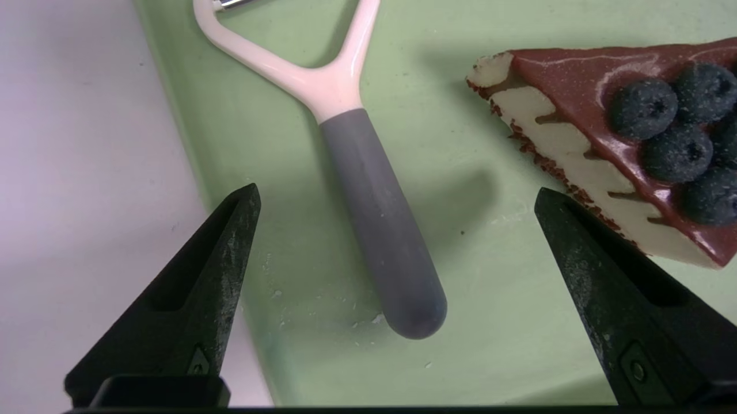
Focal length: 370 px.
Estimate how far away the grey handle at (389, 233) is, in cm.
13.2
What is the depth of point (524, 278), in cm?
15.3
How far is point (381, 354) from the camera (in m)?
0.155
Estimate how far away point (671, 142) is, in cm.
9.8
